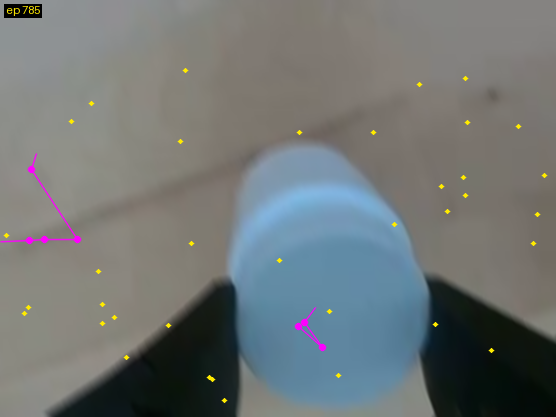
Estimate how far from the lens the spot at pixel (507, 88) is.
19.2 centimetres
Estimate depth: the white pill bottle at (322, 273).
9.5 centimetres
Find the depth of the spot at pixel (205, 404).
7.3 centimetres
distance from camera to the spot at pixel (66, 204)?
19.9 centimetres
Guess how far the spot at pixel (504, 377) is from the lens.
7.1 centimetres
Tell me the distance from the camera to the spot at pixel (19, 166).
19.5 centimetres
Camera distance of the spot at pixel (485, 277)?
20.5 centimetres
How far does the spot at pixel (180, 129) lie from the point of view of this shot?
19.3 centimetres
